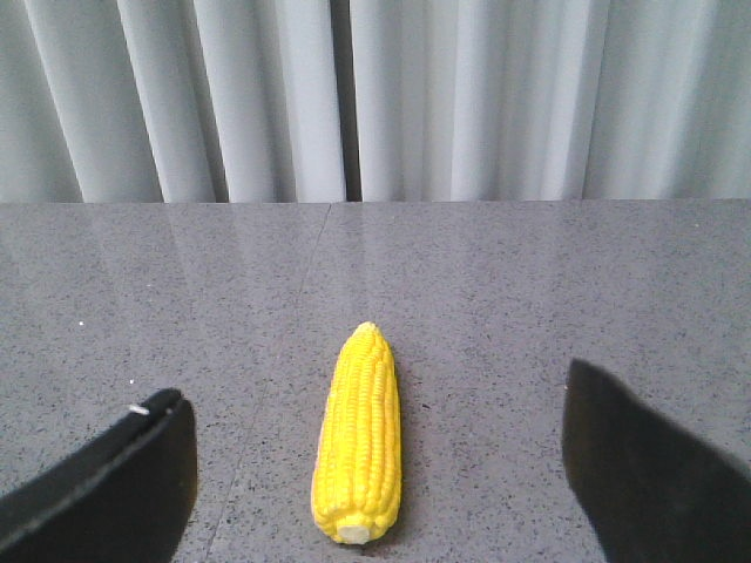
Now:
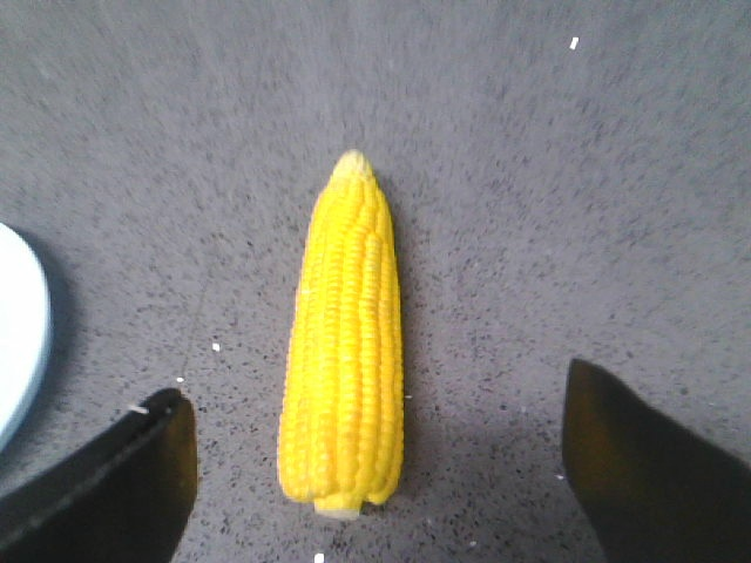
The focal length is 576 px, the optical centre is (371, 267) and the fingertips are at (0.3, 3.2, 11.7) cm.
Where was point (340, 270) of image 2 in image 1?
[358, 378]
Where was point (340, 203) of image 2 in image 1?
[359, 343]
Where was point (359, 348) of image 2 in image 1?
[371, 421]
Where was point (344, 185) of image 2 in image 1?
[361, 335]
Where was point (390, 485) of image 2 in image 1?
[391, 510]
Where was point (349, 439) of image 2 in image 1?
[363, 470]
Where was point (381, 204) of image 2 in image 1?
[387, 348]
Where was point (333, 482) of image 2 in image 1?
[352, 500]
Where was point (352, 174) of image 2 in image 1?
[367, 330]
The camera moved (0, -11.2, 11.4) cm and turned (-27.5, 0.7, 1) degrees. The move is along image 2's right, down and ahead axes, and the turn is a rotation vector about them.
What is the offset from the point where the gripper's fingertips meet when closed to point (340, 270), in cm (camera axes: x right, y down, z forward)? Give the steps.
Match in image 1: (358, 378)
Lens distortion: small
Corrected for the turn = (358, 378) rotated by (27.5, -0.7, -1) degrees = (350, 96)
Parallax in y = 96 - 270 = -174 px
Pixels from centre = 96 - 267 = -171 px
Depth = (focal length · move down - pixels from centre · move ahead) / parallax = (576 · (-11.2) - (-171) · 11.4) / (-174) = (-6451.2 - (-1949.4)) / (-174) = -4501.8 / (-174) = 25.9 cm
Right of the camera = (x - centre x) · depth / focal length = (340 - 371) · 25.9 / 576 = -1.4 cm
Down from the camera = (y - centre y) · depth / focal length = (270 - 267) · 25.9 / 576 = 0.1 cm
Offset = (right, down, depth) - fingertips = (-1.4, 0.1, 25.9) - (0.3, 3.2, 11.7) = (-1.7, -3.1, 14.2) cm
If I closed now, would that point be between the fingertips? no
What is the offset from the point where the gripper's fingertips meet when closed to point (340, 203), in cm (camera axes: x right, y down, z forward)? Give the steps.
Match in image 1: (359, 343)
Lens distortion: small
Corrected for the turn = (359, 343) rotated by (27.5, -0.7, -1) degrees = (350, 58)
Parallax in y = 58 - 203 = -145 px
Pixels from centre = 58 - 267 = -209 px
Depth = (focal length · move down - pixels from centre · move ahead) / parallax = (576 · (-11.2) - (-209) · 11.4) / (-145) = (-6451.2 - (-2382.6)) / (-145) = -4068.6 / (-145) = 28.1 cm
Right of the camera = (x - centre x) · depth / focal length = (340 - 371) · 28.1 / 576 = -1.5 cm
Down from the camera = (y - centre y) · depth / focal length = (203 - 267) · 28.1 / 576 = -3.1 cm
Offset = (right, down, depth) - fingertips = (-1.5, -3.1, 28.1) - (0.3, 3.2, 11.7) = (-1.8, -6.3, 16.4) cm
If I closed now, would that point be between the fingertips? no
